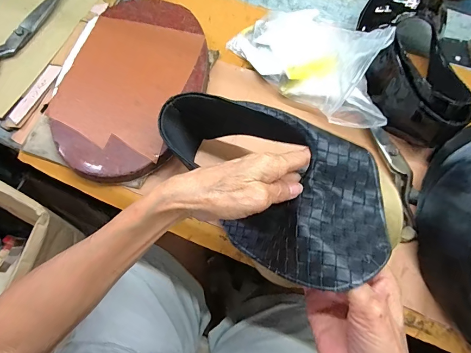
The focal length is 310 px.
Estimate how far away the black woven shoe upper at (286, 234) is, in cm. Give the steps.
Edge pixels: (161, 137), (390, 245)
Real span ≈ 25.6 cm
Span in the image = √((390 − 161)² + (245 − 137)²) = 253 px
Distance from the camera = focal length × real span ÷ span in the image = 310 × 25.6 ÷ 253 = 31.4 cm
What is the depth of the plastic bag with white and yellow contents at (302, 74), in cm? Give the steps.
Edge pixels: (226, 43), (386, 123)
Real span ≈ 24.6 cm
Span in the image = √((386 − 226)² + (123 − 43)²) = 179 px
Distance from the camera = focal length × real span ÷ span in the image = 310 × 24.6 ÷ 179 = 42.6 cm
